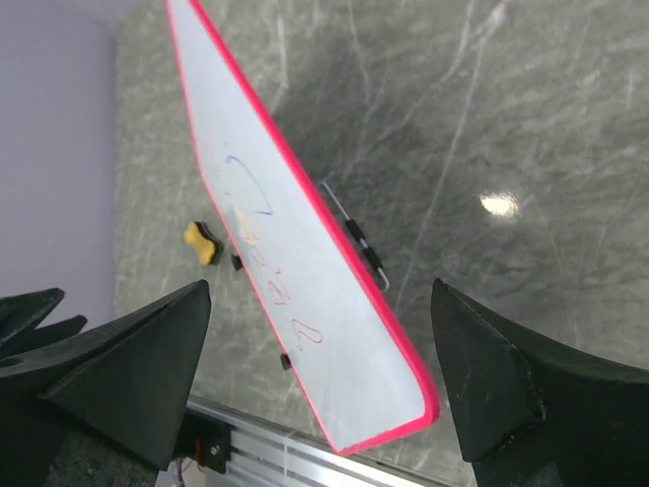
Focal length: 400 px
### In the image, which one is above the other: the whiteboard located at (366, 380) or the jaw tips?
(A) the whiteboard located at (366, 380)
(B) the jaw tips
(B)

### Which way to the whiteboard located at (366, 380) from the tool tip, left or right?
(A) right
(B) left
(A)

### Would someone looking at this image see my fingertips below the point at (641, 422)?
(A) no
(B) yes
(A)

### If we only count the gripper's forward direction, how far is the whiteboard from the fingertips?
0.9cm.

